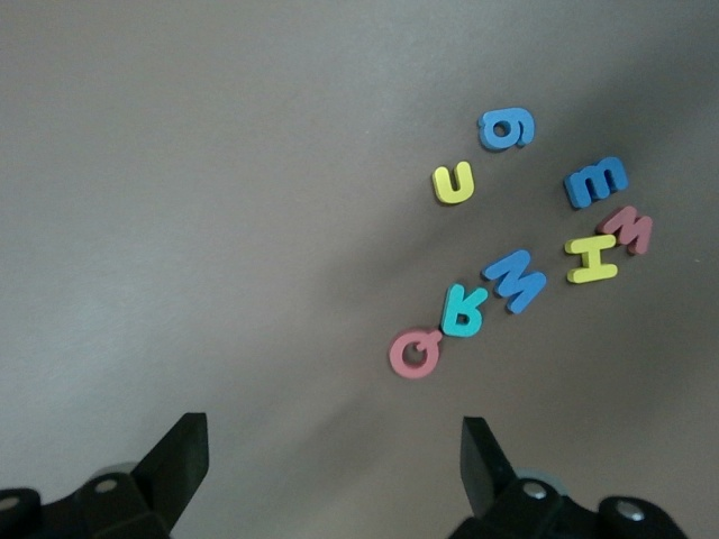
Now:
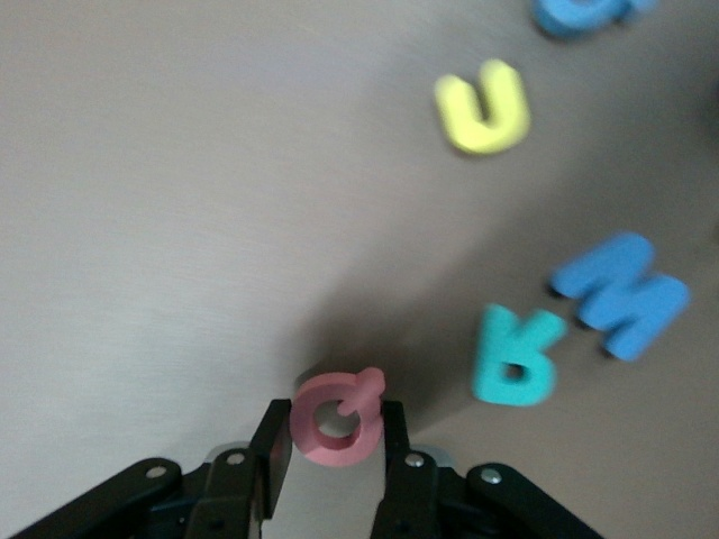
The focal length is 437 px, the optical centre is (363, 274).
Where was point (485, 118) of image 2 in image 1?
[454, 187]
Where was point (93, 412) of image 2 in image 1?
[217, 340]
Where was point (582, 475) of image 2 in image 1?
[494, 377]
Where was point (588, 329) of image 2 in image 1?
[499, 297]
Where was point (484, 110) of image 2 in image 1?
[454, 184]
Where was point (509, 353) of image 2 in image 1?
[460, 308]
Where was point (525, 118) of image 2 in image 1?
[473, 187]
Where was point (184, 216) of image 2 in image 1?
[288, 226]
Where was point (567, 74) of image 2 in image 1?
[494, 168]
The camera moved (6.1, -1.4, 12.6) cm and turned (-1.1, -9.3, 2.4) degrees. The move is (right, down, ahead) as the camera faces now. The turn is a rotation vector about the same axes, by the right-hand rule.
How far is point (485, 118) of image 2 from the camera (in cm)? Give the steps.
Match in image 1: (454, 187)
Lens distortion: small
Corrected for the turn = (454, 187) rotated by (1.1, 9.3, -2.4) degrees = (528, 168)
Parallax in y = 168 - 118 = 50 px
Pixels from centre = 168 - 274 = -106 px
Depth = (focal length * move down - pixels from centre * move ahead) / parallax = (437 * (-1.4) - (-106) * 12.6) / 50 = (-611.8 - (-1335.6)) / 50 = 723.8 / 50 = 14.5 cm
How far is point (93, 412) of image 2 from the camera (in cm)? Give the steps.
Match in image 1: (217, 340)
Lens distortion: small
Corrected for the turn = (217, 340) rotated by (1.1, 9.3, -2.4) degrees = (295, 333)
Parallax in x = 295 - 93 = 202 px
Pixels from centre = 295 - 363 = -68 px
Depth = (focal length * move right - pixels from centre * move ahead) / parallax = (437 * 6.1 - (-68) * 12.6) / 202 = (2665.7 - (-856.8)) / 202 = 3522.5 / 202 = 17.4 cm
